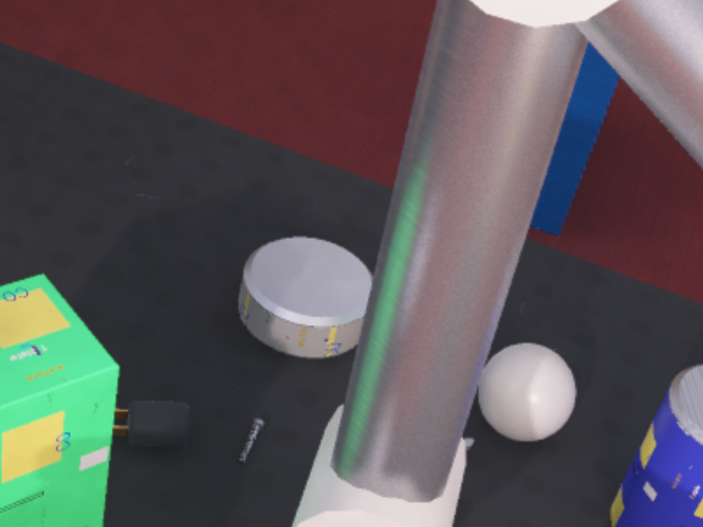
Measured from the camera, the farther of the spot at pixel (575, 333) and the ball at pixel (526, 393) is the spot at pixel (575, 333).
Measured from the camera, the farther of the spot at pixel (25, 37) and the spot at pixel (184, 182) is the spot at pixel (25, 37).
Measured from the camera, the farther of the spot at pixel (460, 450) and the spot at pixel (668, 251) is the spot at pixel (668, 251).
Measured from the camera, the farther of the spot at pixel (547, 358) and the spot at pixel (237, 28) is the spot at pixel (237, 28).
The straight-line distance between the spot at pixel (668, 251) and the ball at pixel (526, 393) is 162.6 cm.
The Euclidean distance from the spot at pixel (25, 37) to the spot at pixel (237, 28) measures 41.3 cm.
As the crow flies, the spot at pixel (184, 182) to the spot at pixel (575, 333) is 29.5 cm.
